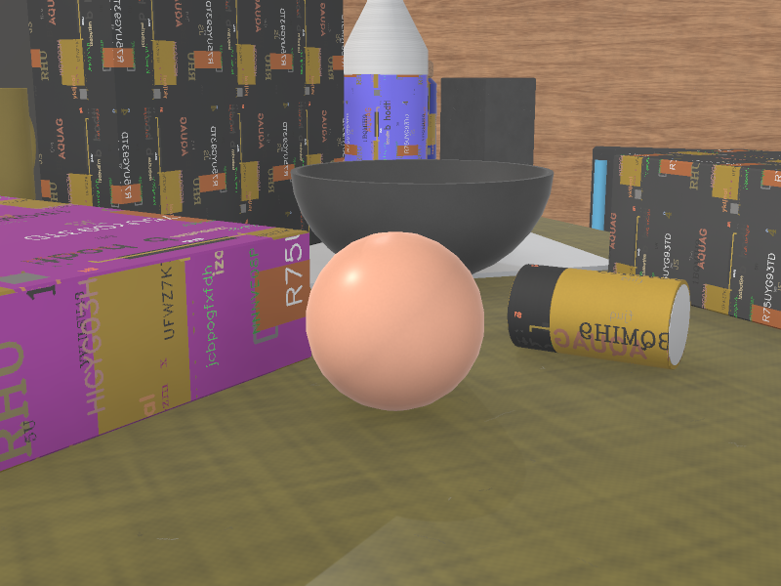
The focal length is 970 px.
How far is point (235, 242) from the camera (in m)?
0.33
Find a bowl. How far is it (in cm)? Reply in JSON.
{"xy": [426, 208], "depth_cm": 45.0}
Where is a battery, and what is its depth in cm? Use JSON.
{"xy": [600, 314], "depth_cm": 35.0}
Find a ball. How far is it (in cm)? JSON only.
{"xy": [394, 320], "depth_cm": 28.1}
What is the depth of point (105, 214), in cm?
39.9
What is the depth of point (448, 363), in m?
0.29
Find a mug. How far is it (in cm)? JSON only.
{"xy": [17, 145], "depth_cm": 70.8}
